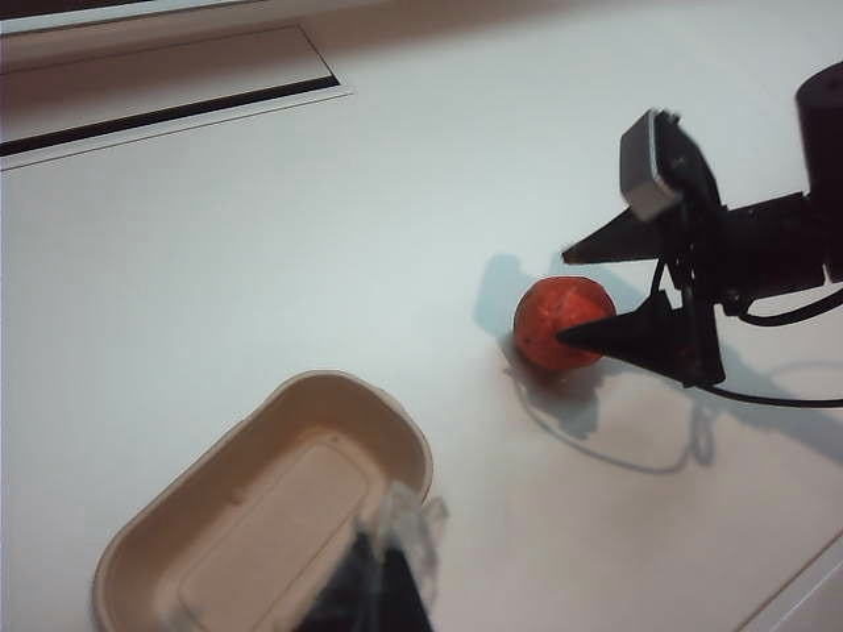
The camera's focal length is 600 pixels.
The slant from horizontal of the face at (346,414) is 68°.
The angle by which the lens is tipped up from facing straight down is 33°.
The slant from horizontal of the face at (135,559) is 71°.
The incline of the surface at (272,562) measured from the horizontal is 1°.
